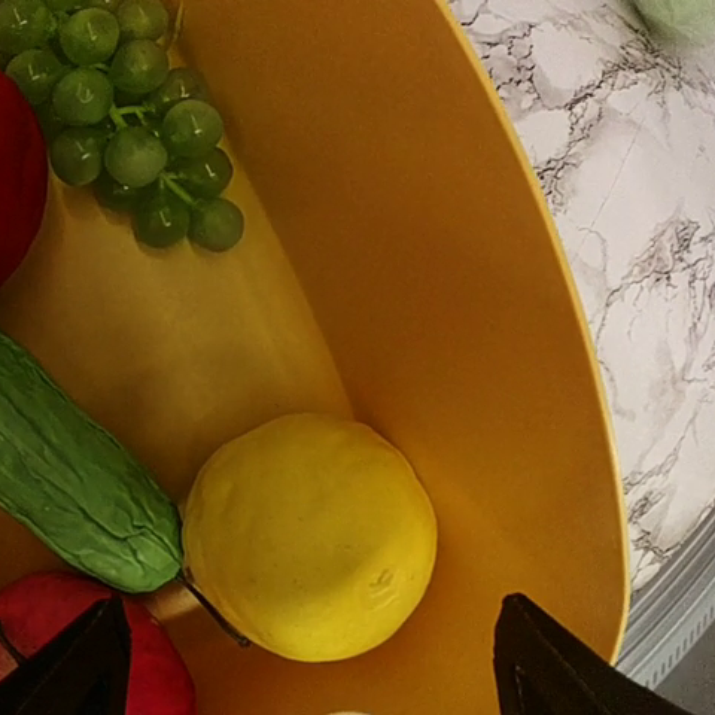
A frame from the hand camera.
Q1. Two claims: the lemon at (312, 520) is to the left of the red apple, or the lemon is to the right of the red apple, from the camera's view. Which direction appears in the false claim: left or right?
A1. left

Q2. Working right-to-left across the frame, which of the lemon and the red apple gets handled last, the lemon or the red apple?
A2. the red apple

